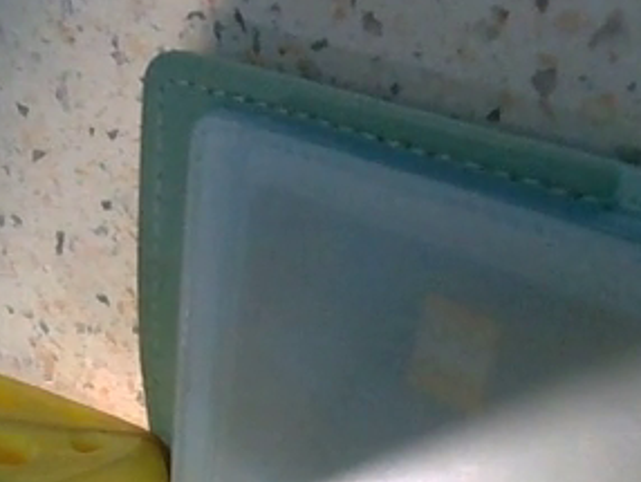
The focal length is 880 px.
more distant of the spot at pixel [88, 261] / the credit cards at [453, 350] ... The spot at pixel [88, 261].
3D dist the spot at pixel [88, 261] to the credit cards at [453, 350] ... 7.2 centimeters.
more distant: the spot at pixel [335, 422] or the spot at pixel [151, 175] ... The spot at pixel [151, 175].
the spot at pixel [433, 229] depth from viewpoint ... 8.6 centimeters.
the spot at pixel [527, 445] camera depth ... 8.4 centimeters.
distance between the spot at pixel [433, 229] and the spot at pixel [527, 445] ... 2.3 centimeters.
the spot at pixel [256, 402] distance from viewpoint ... 10.6 centimeters.
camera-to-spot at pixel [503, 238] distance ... 8.2 centimeters.
